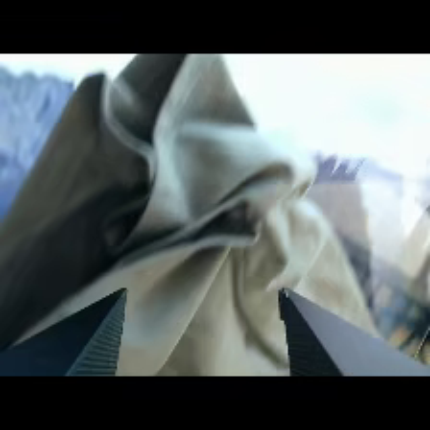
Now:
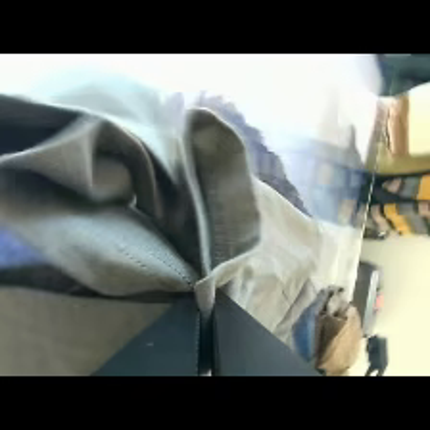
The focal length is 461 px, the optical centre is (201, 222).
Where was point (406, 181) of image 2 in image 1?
out of view
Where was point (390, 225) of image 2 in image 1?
out of view
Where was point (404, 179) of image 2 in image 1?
out of view
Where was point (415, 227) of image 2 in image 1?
out of view
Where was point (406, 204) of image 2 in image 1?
out of view
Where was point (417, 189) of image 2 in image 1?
out of view
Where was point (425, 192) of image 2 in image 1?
out of view
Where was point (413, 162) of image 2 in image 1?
out of view
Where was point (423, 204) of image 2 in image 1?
out of view
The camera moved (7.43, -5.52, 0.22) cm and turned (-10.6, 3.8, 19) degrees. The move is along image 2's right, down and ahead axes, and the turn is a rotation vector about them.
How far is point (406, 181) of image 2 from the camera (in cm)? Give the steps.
Same point in image 1: out of view, so can't triangulate
Depth ≈ 106.9 cm
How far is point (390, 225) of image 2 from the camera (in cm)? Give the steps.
Same point in image 1: out of view, so can't triangulate
Depth ≈ 113.8 cm
